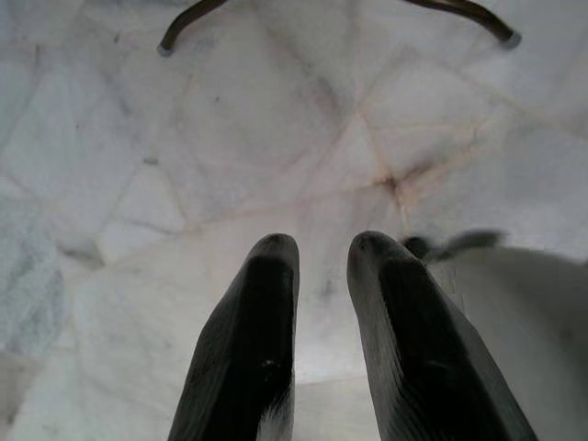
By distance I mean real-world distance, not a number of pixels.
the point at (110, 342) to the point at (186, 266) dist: 23.7 centimetres.
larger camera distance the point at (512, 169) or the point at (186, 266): The point at (186, 266).
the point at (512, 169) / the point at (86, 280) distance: 85.1 centimetres.
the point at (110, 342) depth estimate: 77.8 centimetres.
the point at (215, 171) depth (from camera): 73.3 centimetres.
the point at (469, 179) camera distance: 64.7 centimetres.
